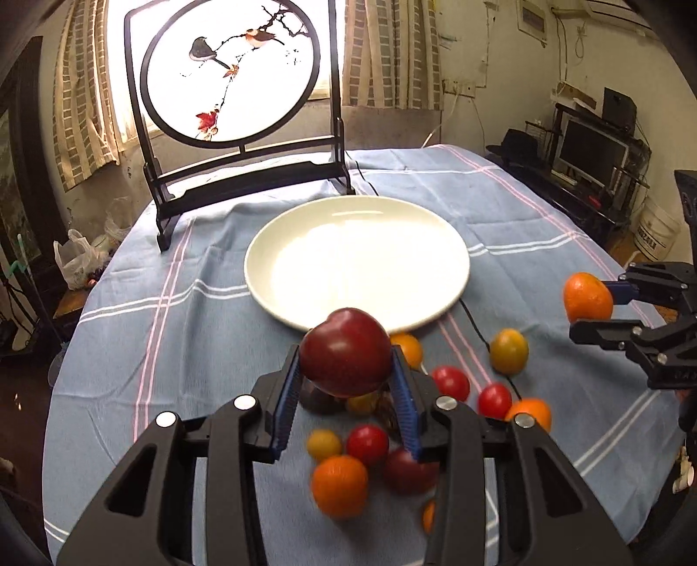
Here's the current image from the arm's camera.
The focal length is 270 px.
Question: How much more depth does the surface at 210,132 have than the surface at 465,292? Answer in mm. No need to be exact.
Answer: 66 mm

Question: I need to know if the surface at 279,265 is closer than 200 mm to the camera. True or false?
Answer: False

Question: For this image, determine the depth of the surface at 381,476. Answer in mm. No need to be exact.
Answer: 154 mm

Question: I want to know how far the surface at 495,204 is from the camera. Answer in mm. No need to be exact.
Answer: 447 mm

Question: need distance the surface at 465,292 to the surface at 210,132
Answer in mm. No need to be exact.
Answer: 447 mm

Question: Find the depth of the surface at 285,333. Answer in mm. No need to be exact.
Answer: 252 mm

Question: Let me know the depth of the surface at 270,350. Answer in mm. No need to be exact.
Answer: 238 mm

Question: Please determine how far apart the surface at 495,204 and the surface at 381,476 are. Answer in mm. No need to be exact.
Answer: 496 mm

